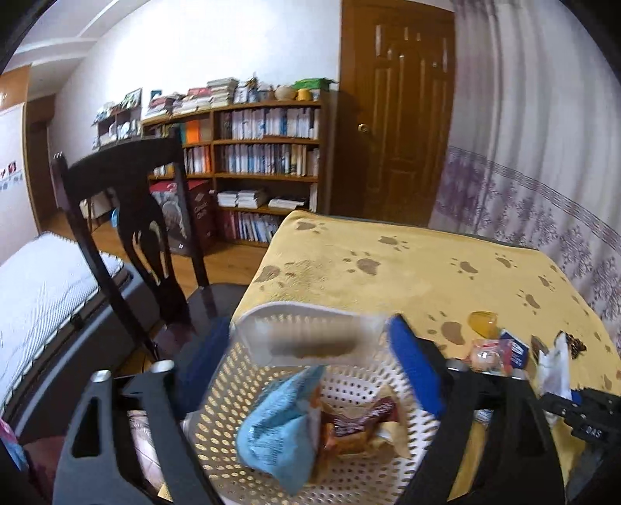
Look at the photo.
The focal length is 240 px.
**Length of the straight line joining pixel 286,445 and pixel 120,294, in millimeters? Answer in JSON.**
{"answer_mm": 534}

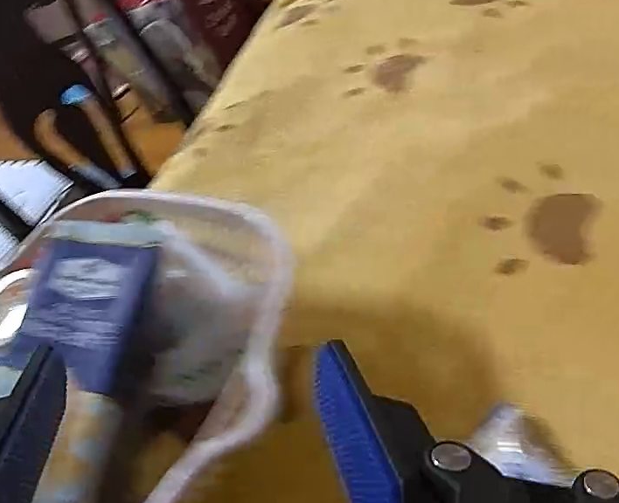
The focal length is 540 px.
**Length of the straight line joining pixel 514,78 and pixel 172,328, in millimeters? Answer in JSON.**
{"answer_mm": 260}

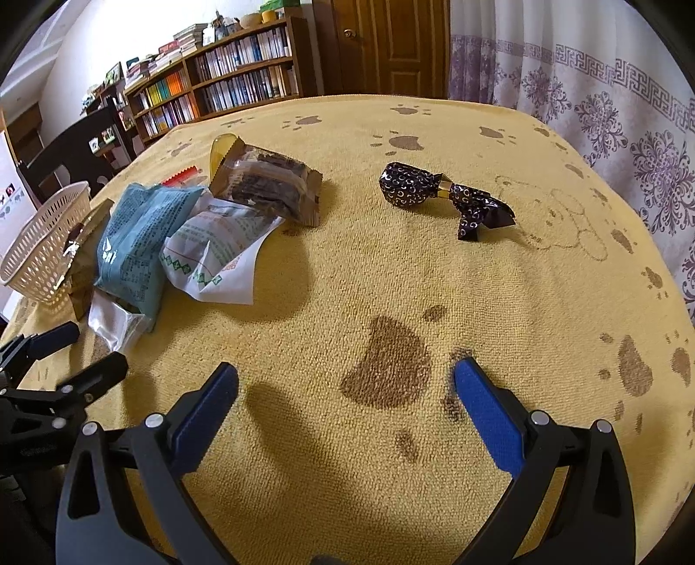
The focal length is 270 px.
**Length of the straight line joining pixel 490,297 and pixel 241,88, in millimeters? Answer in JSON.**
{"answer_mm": 1891}

